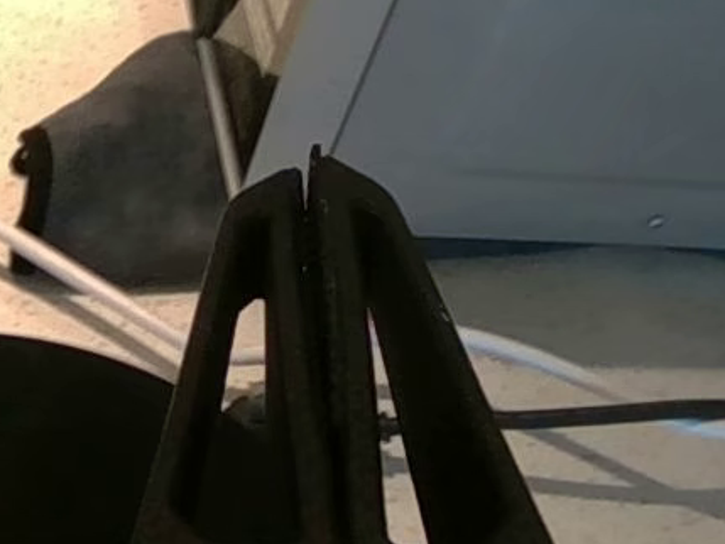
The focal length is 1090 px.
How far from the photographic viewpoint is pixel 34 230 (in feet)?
1.283

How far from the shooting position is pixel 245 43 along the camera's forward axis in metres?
0.417

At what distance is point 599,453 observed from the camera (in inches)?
17.49

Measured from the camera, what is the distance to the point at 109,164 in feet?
1.329

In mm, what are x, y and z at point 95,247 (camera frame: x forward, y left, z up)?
(395, 102, 9)

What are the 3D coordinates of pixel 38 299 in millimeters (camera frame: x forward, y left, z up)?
(387, 121, -10)

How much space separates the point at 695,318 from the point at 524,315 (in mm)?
87

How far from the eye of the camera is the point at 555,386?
0.447m

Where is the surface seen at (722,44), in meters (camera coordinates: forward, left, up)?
(0.407, -0.127, 0.082)

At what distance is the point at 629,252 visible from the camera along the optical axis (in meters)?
0.526

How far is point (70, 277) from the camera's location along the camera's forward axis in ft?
1.231

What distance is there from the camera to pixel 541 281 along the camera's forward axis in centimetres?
49.4

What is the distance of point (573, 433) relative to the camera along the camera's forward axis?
0.447 m
